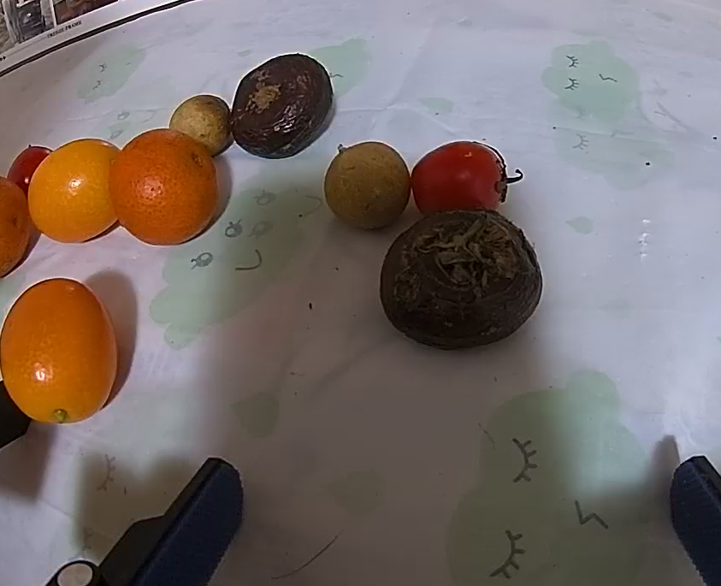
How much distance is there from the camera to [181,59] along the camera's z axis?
10.94 inches

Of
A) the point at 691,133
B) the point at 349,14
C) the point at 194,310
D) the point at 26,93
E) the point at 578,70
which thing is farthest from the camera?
the point at 26,93

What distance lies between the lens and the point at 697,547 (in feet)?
0.262

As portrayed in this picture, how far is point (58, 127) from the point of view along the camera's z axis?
0.844 feet

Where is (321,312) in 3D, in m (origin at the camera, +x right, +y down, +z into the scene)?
(-0.011, 0.005, 0.148)

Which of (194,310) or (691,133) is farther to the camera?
(691,133)

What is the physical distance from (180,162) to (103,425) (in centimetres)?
8.2

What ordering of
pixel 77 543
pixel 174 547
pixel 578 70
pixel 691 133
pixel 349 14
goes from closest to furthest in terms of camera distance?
pixel 174 547
pixel 77 543
pixel 691 133
pixel 578 70
pixel 349 14

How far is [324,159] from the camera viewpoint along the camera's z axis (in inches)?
7.52

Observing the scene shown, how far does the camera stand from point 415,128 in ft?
0.641

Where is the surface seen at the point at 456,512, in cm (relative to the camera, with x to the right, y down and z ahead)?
(2.0, 4.8, 10.8)

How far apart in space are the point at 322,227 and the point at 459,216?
5.3 cm

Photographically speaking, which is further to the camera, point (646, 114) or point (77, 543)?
point (646, 114)

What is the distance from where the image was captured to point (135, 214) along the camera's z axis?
157 millimetres

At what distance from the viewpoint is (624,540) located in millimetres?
95

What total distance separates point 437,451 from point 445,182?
74 millimetres

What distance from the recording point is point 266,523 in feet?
0.371

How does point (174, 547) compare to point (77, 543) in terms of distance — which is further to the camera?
point (77, 543)

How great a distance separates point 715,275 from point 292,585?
5.71 inches

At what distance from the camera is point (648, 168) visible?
16.6cm

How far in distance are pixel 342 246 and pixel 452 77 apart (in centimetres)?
10.7

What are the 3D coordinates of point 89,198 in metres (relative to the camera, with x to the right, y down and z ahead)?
(-0.097, -0.034, 0.168)

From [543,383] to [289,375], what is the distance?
65 millimetres
